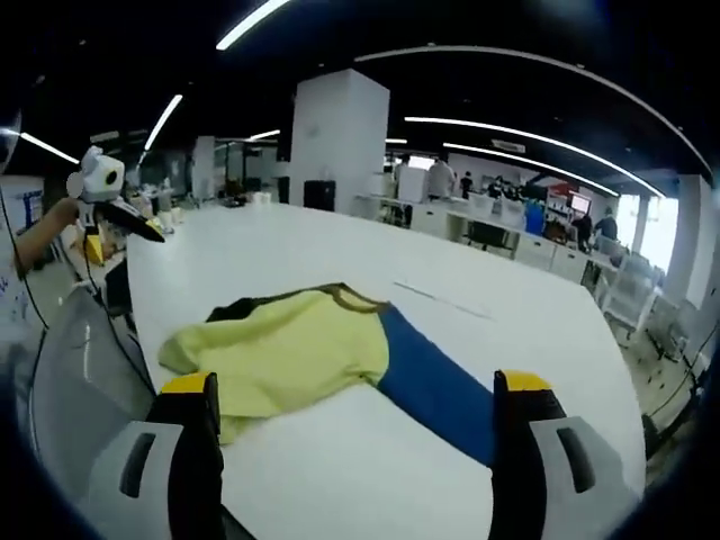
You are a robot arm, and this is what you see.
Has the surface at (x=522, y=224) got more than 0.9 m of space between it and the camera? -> Yes.
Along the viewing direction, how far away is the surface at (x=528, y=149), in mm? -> 4472 mm.
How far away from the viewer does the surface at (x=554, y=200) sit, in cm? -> 465.2 cm.
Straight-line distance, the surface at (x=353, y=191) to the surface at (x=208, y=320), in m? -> 3.018 m.
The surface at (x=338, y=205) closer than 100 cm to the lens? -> No.
